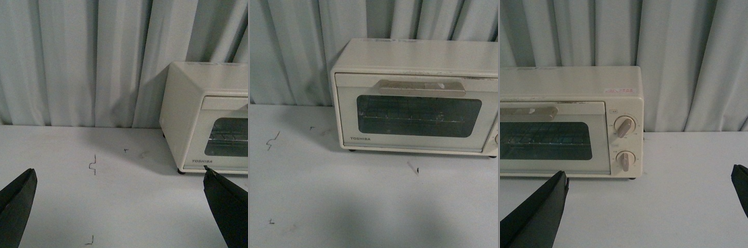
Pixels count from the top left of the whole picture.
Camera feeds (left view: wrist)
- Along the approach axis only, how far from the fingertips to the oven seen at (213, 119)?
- 24.0 cm forward.
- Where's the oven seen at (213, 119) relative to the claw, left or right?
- The oven seen at (213, 119)? right.
